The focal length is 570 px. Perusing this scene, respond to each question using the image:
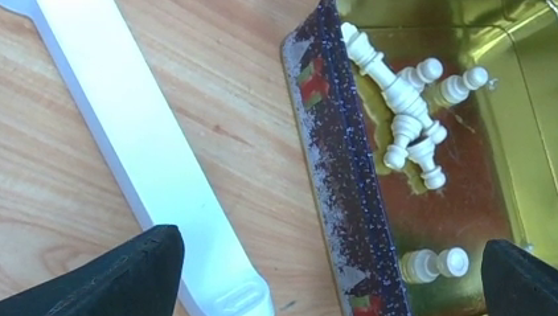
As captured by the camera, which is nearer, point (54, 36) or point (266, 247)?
point (54, 36)

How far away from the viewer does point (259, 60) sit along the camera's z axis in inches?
11.59

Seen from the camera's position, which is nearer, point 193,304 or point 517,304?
point 517,304

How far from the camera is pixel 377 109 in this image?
12.14 inches

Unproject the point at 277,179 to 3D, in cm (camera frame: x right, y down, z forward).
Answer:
(0.0, 1.1, 28.2)

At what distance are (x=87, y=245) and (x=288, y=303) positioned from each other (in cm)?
9.3

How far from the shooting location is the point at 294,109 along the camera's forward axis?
0.957 ft

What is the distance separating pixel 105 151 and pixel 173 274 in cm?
11.3

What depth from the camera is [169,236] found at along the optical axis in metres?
0.143

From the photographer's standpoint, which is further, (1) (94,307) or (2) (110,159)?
(2) (110,159)

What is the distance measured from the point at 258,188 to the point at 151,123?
0.202 ft

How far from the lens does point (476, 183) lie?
0.324 meters

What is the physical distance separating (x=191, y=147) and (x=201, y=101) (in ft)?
0.078

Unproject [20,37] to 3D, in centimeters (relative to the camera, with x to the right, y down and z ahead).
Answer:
(-10.8, -5.1, 25.2)

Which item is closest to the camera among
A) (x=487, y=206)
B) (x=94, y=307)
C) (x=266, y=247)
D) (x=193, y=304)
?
(x=94, y=307)

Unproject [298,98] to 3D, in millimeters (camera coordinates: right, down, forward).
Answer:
(10, -29, 286)

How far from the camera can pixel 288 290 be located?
269 mm

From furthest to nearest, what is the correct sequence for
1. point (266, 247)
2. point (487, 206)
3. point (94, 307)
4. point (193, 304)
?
point (487, 206) > point (266, 247) > point (193, 304) > point (94, 307)

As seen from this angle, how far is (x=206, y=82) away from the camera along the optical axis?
0.280 m

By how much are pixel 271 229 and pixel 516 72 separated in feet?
0.659

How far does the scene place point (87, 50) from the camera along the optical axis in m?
0.240

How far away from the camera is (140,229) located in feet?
0.822

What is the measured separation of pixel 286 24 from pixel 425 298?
162mm
